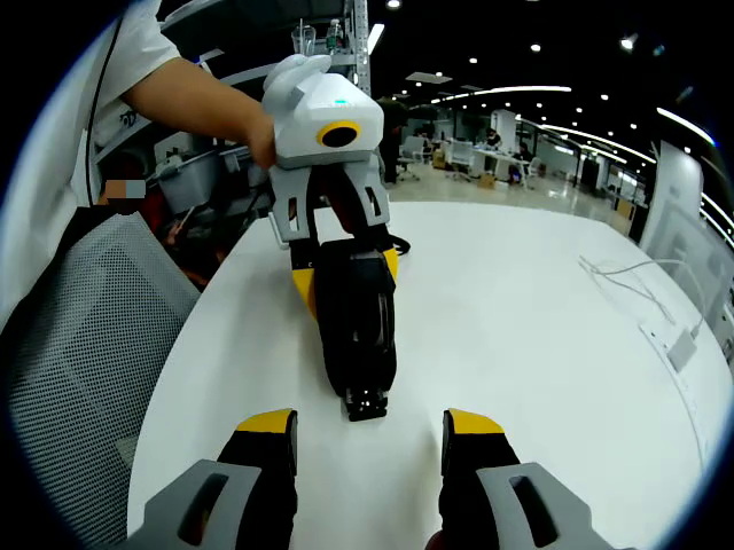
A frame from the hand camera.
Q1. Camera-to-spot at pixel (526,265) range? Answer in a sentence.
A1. The camera is separated from the spot at pixel (526,265) by 0.300m.

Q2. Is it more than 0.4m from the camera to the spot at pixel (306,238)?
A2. no

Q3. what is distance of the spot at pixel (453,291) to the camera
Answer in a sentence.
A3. The picture puts the spot at pixel (453,291) at a depth of 0.258m.

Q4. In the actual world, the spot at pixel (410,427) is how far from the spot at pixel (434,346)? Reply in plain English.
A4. Straight-line distance, the spot at pixel (410,427) to the spot at pixel (434,346): 0.077m.

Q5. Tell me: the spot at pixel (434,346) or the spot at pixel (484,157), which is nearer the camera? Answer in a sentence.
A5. Looking at the spot at pixel (434,346) and the spot at pixel (484,157), what sits nearer the lens is the spot at pixel (434,346).

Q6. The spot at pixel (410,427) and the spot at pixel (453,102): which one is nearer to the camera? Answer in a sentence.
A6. Of the spot at pixel (410,427) and the spot at pixel (453,102), the one in front from the camera's view is the spot at pixel (410,427).

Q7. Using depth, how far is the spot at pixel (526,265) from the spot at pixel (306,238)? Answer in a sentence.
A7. The distance of the spot at pixel (526,265) from the spot at pixel (306,238) is about 0.303m.

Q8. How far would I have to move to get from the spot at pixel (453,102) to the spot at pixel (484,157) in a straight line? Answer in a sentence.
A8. A straight line from the spot at pixel (453,102) to the spot at pixel (484,157) would be 2.023m long.

